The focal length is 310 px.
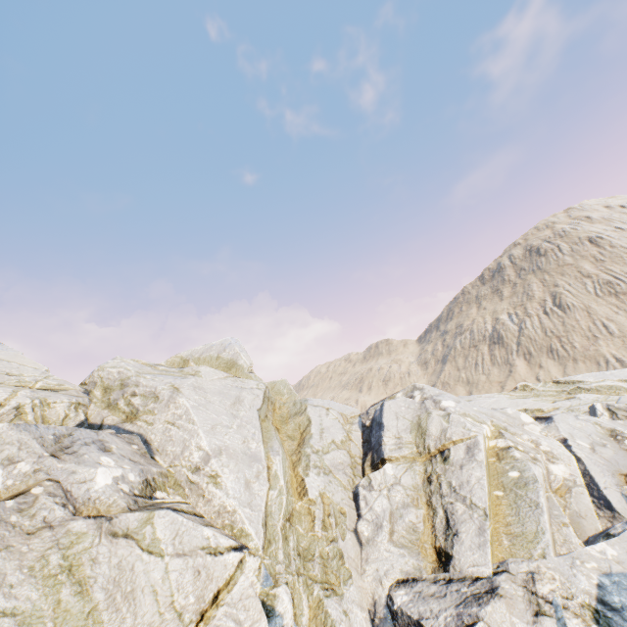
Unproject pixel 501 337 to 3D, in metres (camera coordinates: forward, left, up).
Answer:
(69.50, -41.59, -5.32)

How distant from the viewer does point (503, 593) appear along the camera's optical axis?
23.8 ft

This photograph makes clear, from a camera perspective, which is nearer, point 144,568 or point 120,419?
point 144,568

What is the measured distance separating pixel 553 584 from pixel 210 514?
8.52 m

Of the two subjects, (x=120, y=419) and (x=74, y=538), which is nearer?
(x=74, y=538)

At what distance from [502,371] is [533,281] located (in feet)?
94.2

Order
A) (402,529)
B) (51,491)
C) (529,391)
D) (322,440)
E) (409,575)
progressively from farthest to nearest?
(529,391)
(322,440)
(402,529)
(409,575)
(51,491)

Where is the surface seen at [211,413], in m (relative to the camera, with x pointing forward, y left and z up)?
(11.34, 3.70, -3.63)

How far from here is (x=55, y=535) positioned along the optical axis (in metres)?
6.81

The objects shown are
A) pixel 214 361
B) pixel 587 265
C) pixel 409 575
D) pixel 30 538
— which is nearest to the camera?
pixel 30 538

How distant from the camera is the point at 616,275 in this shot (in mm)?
60188

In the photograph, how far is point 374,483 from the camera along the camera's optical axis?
1130 cm

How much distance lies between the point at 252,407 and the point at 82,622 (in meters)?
7.49

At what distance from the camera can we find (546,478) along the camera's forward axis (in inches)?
415

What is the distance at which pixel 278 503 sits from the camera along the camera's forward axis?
962 centimetres

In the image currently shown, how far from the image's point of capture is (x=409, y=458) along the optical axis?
12.0m

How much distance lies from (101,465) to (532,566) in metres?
11.3

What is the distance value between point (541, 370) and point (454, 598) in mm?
61208

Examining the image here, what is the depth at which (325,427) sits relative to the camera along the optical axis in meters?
14.3

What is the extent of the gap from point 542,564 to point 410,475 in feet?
13.6

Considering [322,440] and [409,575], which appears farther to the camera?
[322,440]

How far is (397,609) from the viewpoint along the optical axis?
785cm

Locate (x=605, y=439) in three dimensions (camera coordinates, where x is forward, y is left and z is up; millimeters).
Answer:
(13164, -12280, -5286)
